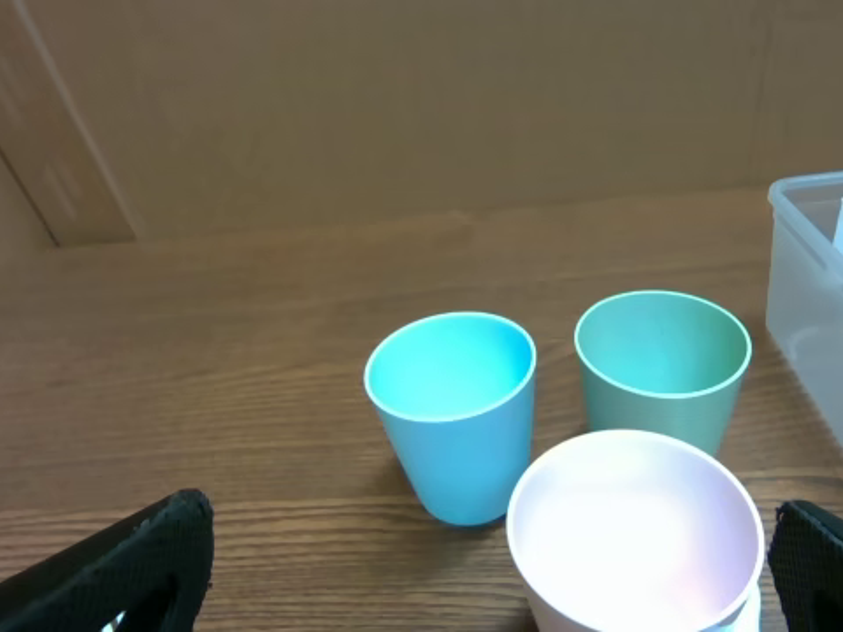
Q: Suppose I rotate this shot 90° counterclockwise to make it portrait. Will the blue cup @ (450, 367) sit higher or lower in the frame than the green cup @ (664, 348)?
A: lower
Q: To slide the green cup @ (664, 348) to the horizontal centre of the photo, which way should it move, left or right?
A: left
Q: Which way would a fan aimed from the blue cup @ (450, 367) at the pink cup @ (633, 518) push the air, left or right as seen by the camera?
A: right
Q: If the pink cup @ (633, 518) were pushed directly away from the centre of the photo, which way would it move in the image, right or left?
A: right
